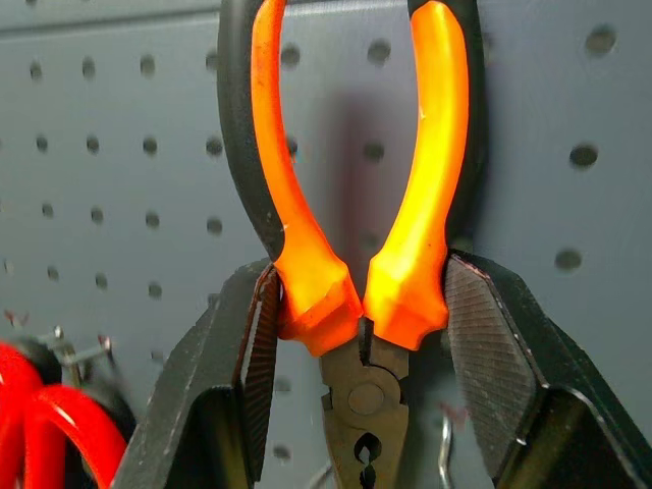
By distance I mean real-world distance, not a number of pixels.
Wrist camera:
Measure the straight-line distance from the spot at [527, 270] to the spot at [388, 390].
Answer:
From the spot at [527, 270] to the spot at [388, 390] it is 1.7 inches.
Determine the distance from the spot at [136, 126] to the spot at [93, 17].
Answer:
Straight-line distance, the spot at [136, 126] to the spot at [93, 17]: 1.4 inches.
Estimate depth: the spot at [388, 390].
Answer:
The range from the camera to the spot at [388, 390] is 3.8 inches.
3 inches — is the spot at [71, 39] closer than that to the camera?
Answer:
no
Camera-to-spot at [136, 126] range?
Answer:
The camera sees the spot at [136, 126] at a depth of 4.9 inches.
